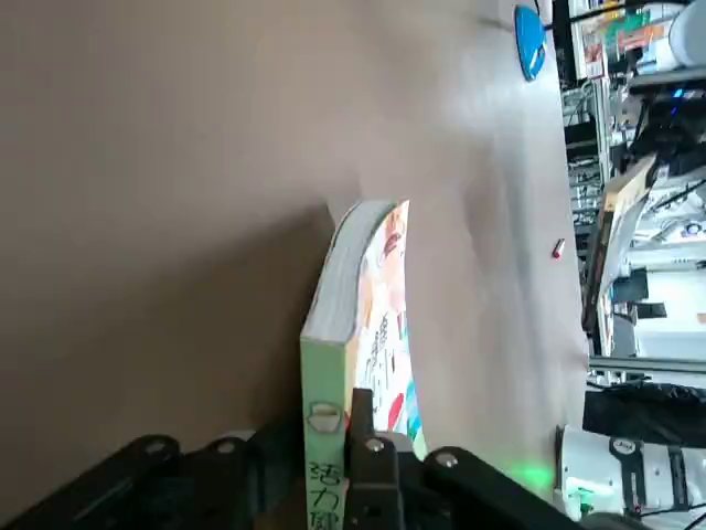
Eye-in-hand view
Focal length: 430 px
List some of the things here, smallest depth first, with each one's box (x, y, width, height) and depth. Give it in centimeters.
black fabric: [667, 446, 24, 65], 78.2 cm
black fabric: [608, 437, 38, 80], 83.0 cm

